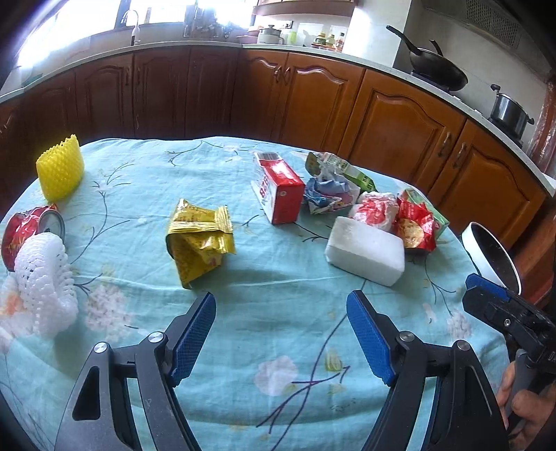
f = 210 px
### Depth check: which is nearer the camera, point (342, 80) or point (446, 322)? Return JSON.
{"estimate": "point (446, 322)"}

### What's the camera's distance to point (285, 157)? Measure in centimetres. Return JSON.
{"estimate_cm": 35.5}

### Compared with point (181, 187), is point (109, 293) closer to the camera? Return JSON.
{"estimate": true}

